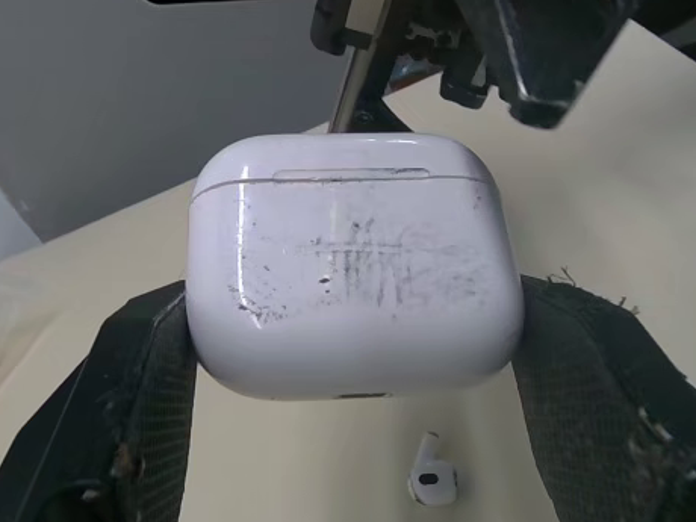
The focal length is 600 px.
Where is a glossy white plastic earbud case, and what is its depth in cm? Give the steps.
Position in the image: (351, 264)
Edge pixels: (187, 268), (513, 264)
Span in pixels = √((513 − 187)² + (268 − 264)²) = 326 px
True span ≈ 4.9 cm
Depth = focal length × true span ÷ span in pixels = 600 × 4.9 ÷ 326 = 9.0 cm
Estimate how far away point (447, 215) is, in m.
0.09
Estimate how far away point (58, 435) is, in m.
0.06
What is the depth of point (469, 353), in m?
0.08
